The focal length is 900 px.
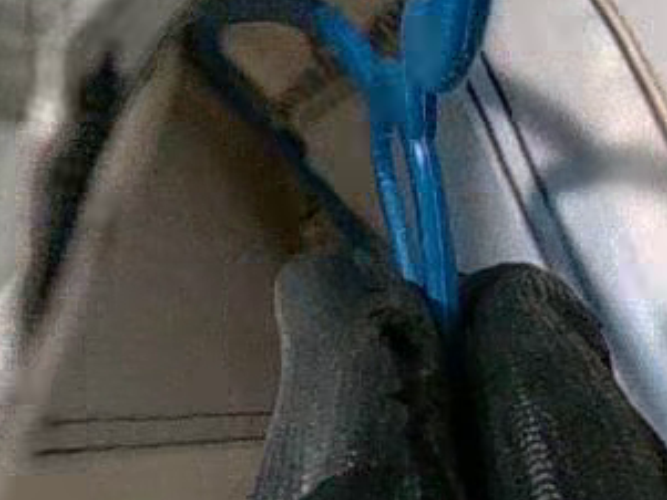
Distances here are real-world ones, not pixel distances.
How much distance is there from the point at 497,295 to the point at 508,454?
2.0cm

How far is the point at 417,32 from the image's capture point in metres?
0.082

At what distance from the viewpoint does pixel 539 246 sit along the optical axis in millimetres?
132

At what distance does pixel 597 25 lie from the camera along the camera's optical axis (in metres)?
0.125

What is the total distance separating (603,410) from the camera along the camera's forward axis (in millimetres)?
66

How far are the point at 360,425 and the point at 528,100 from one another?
0.255 ft

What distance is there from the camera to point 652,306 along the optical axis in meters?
0.125

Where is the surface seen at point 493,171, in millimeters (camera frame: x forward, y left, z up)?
(135, -24, 12)

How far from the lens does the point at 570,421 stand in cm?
6.5

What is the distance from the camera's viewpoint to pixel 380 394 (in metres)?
0.067

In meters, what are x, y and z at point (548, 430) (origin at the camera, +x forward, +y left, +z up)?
(0.065, -0.016, -0.013)

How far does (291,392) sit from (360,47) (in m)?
0.046

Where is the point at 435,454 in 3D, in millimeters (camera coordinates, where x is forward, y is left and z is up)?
(64, -7, -15)

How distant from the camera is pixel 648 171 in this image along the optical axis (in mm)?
125

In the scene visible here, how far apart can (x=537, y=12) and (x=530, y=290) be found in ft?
0.197

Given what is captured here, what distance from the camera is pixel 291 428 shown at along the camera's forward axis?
6.6 cm
